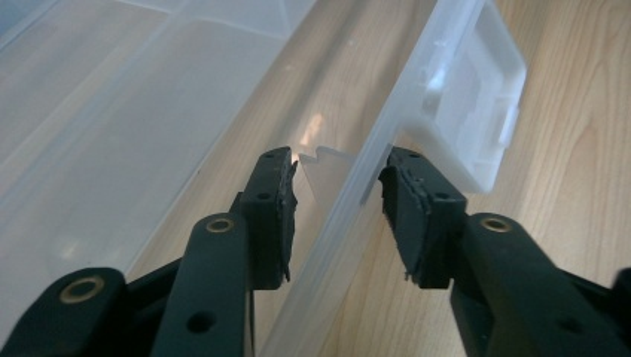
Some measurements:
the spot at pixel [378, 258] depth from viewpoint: 167 mm.
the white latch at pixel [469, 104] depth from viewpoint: 122 mm.
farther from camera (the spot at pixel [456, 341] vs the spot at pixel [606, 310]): The spot at pixel [456, 341].
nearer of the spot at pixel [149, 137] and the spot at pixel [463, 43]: The spot at pixel [463, 43].
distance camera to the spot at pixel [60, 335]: 49 mm.
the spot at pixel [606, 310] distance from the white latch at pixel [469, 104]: 81 mm.
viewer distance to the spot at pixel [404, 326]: 151 mm.
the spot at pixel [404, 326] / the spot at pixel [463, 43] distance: 122 mm.
